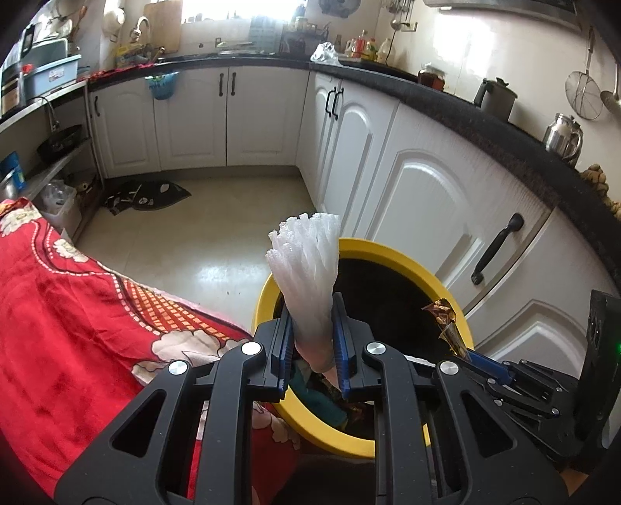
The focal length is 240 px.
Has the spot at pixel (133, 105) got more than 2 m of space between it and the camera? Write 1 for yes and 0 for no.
0
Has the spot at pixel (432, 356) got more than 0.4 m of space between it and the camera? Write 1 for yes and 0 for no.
0
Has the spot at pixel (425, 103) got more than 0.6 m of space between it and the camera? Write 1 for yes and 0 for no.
0
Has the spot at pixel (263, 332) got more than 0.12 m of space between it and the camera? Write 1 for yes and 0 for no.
0
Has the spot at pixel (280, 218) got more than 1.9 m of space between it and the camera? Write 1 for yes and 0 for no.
0
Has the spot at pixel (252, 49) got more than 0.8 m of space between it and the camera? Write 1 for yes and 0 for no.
1
